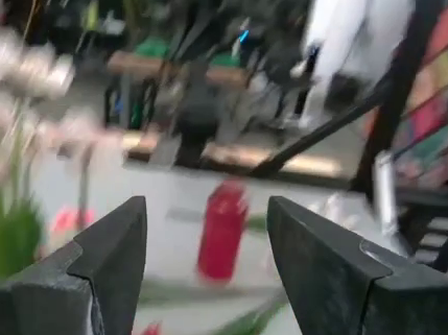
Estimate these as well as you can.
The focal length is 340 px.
<question>Please report the left/right offset of the red vase at x=228, y=204 from the gripper. A rough figure will do.</question>
<answer>Approximately 2 inches right.</answer>
<question>Give the along-axis distance from the fingertip plane to the red vase at x=228, y=204. A rough figure will do.</question>
<answer>About 11 inches.</answer>
